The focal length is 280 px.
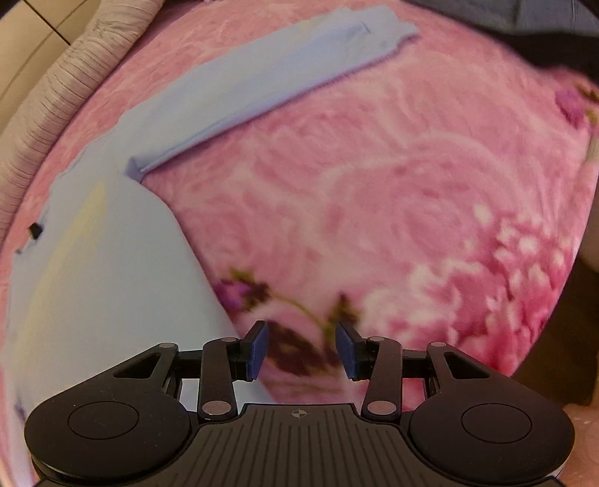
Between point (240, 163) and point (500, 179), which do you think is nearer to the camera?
point (500, 179)

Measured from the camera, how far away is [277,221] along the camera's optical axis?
206 millimetres

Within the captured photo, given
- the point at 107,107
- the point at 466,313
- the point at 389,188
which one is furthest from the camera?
the point at 107,107

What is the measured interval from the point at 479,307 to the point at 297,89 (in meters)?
0.249

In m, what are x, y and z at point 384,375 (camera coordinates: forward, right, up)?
(0.069, 0.024, -0.036)

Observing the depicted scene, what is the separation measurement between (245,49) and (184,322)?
0.341 meters

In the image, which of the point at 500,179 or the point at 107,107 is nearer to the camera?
the point at 500,179

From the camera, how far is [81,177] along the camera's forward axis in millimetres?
332

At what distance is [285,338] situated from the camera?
0.178 meters

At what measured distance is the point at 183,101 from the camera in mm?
301

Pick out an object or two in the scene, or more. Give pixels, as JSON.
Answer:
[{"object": "striped grey bolster", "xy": [55, 96]}]

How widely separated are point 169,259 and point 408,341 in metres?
0.195

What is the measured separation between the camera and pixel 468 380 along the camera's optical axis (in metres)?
0.058

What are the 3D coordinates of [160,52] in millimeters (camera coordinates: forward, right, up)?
(399, -270, 374)

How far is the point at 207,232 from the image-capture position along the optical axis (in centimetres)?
22.0

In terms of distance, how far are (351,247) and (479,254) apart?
0.090m

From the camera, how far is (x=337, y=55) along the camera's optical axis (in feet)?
0.830

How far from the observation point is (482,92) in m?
0.196
